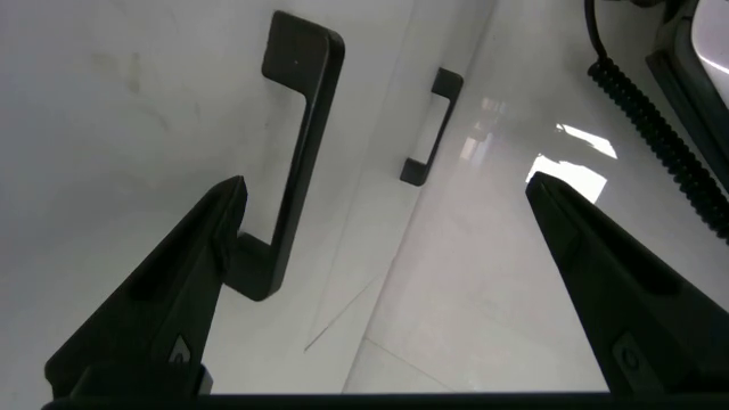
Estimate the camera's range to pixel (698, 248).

45.1 centimeters

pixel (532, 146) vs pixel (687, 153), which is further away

pixel (532, 146)

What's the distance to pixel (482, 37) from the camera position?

45.5 centimeters

